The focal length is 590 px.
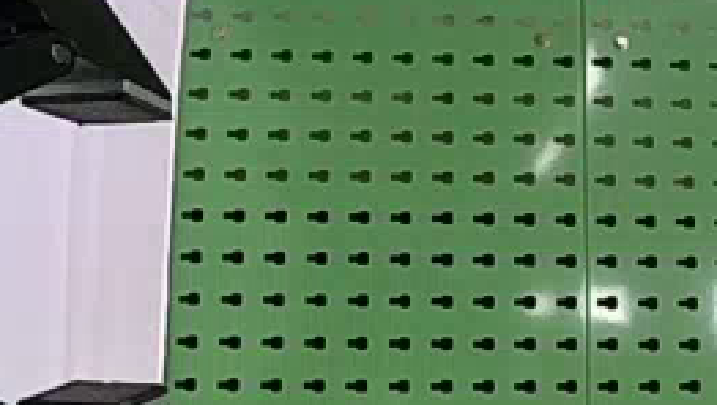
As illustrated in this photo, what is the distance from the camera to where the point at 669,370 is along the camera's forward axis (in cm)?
65.6

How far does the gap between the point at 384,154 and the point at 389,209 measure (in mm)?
68

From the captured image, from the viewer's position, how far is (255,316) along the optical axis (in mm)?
701

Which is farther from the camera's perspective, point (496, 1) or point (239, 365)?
point (496, 1)

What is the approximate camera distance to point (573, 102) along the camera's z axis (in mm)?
722

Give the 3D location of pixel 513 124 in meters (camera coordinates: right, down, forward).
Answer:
(0.191, -0.096, 0.722)

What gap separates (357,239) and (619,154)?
339mm

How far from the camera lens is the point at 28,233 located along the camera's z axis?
68.2 centimetres

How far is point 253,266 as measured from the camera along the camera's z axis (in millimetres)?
711

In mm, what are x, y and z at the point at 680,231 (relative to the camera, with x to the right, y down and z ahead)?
(393, 34, 684)

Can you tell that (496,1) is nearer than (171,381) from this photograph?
No

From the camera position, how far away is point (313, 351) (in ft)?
2.26

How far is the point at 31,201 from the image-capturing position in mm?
680

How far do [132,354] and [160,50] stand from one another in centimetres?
35.9

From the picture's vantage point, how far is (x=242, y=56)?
768mm

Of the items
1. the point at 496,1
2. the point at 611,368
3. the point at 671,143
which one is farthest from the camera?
the point at 496,1

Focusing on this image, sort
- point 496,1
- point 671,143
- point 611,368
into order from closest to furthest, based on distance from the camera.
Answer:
point 611,368, point 671,143, point 496,1

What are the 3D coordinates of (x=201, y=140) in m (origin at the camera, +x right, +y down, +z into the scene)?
(-0.186, -0.072, 0.741)

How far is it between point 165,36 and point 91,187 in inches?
7.94

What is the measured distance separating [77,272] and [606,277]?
612 mm

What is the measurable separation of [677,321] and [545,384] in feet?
0.58

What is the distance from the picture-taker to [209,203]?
0.73 meters

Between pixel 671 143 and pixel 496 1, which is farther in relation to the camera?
pixel 496 1
